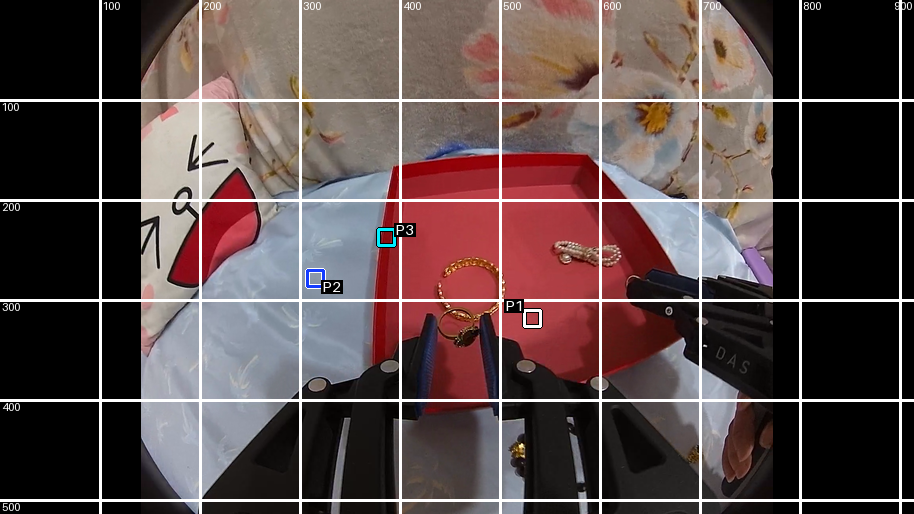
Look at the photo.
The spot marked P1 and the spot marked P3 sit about 135 mm from each other.
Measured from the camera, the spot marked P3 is 190 mm away.
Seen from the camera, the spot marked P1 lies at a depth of 186 mm.
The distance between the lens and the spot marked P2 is 212 mm.
